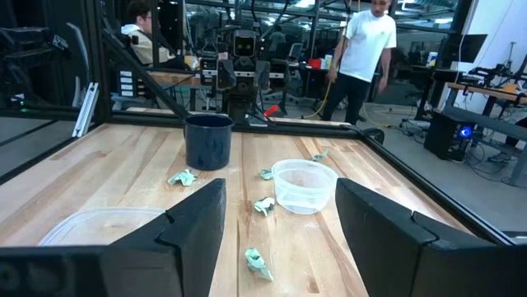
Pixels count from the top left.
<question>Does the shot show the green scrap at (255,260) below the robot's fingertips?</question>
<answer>Yes.</answer>
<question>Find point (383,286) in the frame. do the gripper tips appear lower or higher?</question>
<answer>In the frame, the gripper tips appear higher than point (383,286).</answer>
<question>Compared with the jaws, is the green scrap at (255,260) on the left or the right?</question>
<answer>Should be left.</answer>
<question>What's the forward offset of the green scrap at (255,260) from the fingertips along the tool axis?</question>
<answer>0.157m in the pointing direction.</answer>
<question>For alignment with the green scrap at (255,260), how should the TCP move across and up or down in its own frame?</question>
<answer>It's 0.018m left and 0.182m down in the gripper's frame.</answer>
